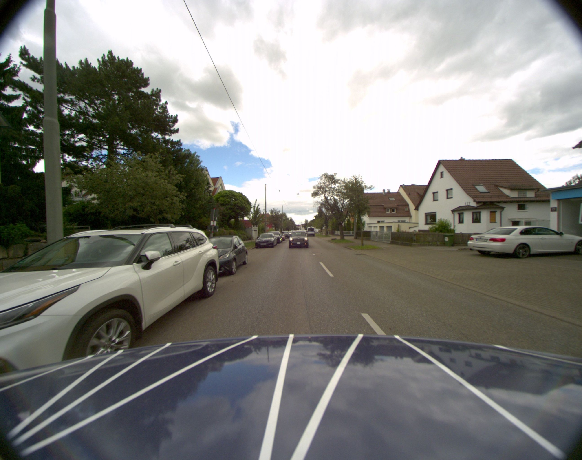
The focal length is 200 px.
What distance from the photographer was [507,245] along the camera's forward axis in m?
8.80

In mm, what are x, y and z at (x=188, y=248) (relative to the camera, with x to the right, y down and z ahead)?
(-2275, 367, 4502)

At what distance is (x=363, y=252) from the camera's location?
1471cm

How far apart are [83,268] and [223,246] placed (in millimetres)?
6209

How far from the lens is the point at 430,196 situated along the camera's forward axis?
89.1 feet

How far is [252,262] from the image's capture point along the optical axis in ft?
37.4

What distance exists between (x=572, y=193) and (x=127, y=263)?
17.9m

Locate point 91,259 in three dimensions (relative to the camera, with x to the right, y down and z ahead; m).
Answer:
(-3.65, 0.50, 3.72)

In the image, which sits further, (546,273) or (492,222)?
(492,222)

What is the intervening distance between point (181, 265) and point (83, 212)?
7405 millimetres

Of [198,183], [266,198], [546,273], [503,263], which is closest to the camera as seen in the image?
[546,273]

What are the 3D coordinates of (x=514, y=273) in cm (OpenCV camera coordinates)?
(766, 140, 702)

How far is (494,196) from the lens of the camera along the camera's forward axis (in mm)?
21138

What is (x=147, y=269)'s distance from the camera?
2938 mm

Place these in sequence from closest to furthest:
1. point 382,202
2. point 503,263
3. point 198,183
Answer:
point 503,263 → point 198,183 → point 382,202

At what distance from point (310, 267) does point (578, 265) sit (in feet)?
32.2

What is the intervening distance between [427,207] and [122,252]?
3265cm

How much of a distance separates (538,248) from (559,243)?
1.02 metres

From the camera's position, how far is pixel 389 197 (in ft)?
159

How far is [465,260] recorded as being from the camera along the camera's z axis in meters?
9.68

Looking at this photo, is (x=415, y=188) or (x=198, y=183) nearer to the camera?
(x=198, y=183)

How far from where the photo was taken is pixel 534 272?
22.7 feet

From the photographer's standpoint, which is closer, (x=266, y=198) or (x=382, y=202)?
(x=266, y=198)
